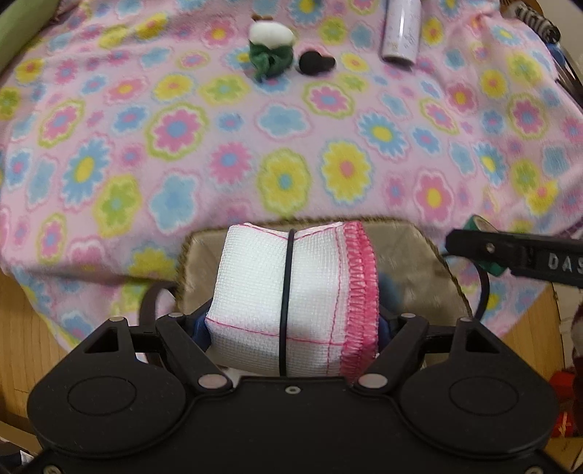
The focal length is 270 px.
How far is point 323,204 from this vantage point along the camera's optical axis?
0.814 ft

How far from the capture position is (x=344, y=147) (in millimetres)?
267

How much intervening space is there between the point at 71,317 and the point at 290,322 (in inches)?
11.40

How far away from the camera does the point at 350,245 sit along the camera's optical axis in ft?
0.338

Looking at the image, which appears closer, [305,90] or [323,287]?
[323,287]

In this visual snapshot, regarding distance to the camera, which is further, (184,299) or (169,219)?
(169,219)

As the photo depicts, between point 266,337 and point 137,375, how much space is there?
0.175 feet

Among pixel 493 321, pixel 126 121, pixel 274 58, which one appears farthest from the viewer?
pixel 493 321

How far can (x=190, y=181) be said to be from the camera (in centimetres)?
22.6

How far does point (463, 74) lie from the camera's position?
0.338 metres

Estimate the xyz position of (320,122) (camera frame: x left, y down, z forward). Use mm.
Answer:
(-29, -128, 282)

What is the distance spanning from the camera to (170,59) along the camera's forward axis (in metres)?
0.299

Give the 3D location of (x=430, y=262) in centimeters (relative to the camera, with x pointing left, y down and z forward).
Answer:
(-13.6, 2.4, 24.5)

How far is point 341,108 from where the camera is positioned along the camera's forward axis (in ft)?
1.001

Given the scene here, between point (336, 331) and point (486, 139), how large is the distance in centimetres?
41.2

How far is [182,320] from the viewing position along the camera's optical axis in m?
0.098

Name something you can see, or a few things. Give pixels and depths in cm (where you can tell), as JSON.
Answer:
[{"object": "beige-lined basket", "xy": [418, 263], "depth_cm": 25.7}, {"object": "pink flowered blanket", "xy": [291, 127], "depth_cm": 26.8}, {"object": "pale cylinder", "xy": [400, 28], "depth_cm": 34.2}, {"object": "tape", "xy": [495, 269]}]

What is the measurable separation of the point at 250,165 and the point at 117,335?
18.7 cm
